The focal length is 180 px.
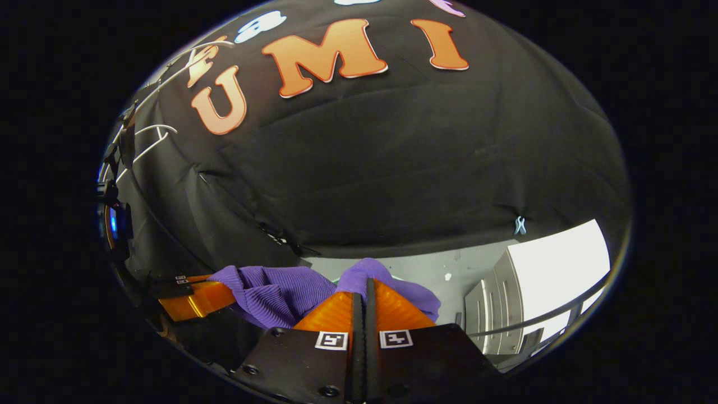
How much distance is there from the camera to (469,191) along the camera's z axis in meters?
0.752

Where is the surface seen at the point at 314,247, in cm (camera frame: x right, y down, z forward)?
(-31.6, 32.1, 117.8)

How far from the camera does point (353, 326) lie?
77mm

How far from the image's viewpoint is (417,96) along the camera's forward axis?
18.64 inches

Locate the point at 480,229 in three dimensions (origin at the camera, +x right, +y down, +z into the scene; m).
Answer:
(0.772, 0.166, 0.966)

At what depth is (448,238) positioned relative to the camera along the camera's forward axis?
104.4 cm

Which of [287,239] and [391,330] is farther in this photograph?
[287,239]

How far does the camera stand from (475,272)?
0.896 metres

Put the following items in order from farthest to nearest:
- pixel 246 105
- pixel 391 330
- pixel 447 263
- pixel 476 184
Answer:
pixel 447 263
pixel 476 184
pixel 246 105
pixel 391 330

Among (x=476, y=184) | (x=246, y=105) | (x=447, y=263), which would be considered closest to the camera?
(x=246, y=105)

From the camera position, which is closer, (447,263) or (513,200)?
(513,200)

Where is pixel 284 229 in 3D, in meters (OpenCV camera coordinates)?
(-0.475, 0.165, 1.042)

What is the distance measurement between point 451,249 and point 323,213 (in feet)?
2.878

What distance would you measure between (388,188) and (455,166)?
311mm

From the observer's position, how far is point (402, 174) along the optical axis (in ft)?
2.329

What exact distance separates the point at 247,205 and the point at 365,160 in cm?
72.7

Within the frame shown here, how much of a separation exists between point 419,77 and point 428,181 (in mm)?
486

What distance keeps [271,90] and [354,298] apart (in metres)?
0.698

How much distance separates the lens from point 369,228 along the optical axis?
0.981 metres

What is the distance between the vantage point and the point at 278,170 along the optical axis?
0.712 m

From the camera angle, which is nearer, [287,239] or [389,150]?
[389,150]

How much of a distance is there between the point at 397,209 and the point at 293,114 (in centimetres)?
66.0

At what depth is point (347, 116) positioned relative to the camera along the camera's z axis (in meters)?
0.541
